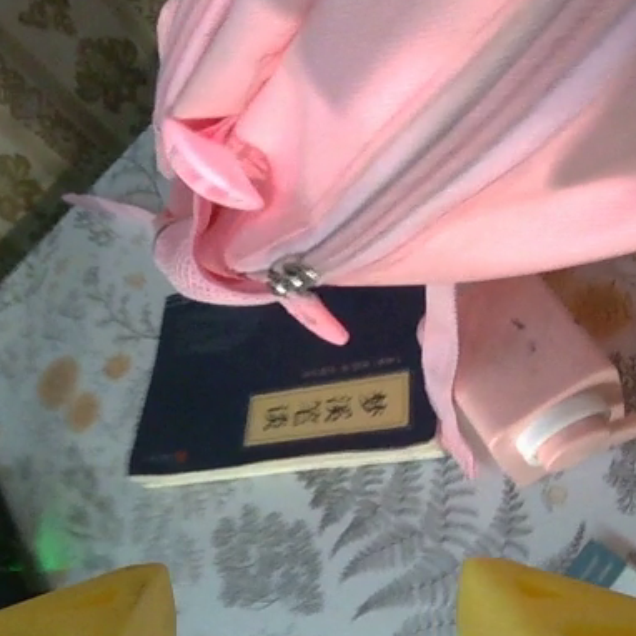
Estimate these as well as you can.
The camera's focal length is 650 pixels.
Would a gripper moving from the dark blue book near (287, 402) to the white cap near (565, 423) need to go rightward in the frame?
yes
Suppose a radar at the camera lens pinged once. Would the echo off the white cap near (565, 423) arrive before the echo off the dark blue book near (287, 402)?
yes
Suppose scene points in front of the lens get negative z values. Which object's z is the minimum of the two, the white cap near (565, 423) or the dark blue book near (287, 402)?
the dark blue book
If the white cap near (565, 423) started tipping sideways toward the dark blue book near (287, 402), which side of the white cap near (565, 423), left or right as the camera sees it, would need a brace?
left
